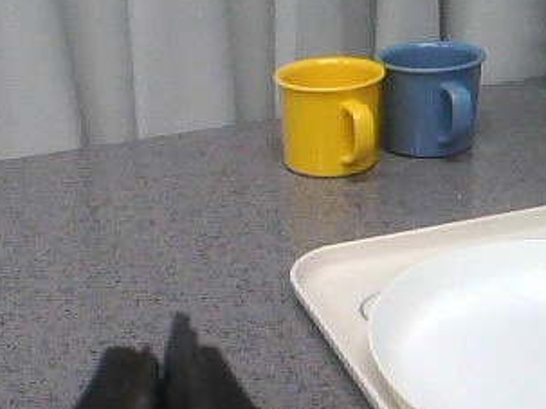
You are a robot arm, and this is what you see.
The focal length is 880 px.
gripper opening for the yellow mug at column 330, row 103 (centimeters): 6.9
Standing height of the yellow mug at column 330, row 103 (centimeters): 6.9
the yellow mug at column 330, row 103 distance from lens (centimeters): 60.1
